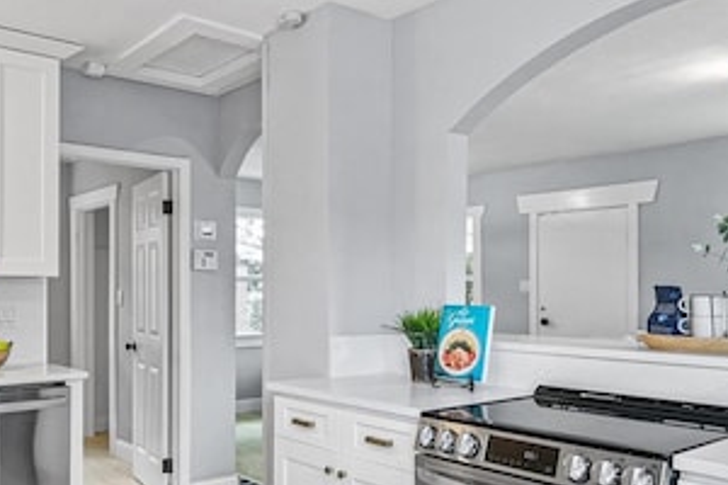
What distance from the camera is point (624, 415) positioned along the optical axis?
2.20m

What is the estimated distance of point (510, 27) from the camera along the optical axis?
2859 millimetres

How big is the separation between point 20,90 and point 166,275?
1.35 metres

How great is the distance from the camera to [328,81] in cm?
316

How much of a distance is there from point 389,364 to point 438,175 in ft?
2.83

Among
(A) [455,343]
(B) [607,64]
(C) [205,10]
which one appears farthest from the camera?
(B) [607,64]

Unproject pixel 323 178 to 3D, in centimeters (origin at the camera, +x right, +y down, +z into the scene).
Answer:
(-17, -27, 313)

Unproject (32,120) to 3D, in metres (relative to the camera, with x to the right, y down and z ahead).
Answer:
(-1.63, -0.59, 3.57)

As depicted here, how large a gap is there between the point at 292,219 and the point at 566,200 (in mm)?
4313

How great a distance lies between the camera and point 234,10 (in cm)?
328

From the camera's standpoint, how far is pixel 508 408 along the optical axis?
2.28 meters

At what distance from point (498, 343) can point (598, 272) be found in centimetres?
414

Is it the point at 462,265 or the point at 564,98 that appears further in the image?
the point at 564,98

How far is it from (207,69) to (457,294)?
6.56ft

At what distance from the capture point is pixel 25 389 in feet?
10.2

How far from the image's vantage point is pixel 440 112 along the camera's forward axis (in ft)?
10.2

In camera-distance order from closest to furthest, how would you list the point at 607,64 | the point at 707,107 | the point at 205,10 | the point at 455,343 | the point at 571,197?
the point at 455,343, the point at 205,10, the point at 607,64, the point at 707,107, the point at 571,197

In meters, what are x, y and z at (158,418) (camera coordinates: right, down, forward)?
(-1.32, 1.14, 4.51)

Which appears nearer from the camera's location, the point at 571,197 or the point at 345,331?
the point at 345,331

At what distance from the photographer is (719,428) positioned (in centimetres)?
197

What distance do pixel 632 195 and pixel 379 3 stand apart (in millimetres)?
4068

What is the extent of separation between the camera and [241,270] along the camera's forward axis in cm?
794
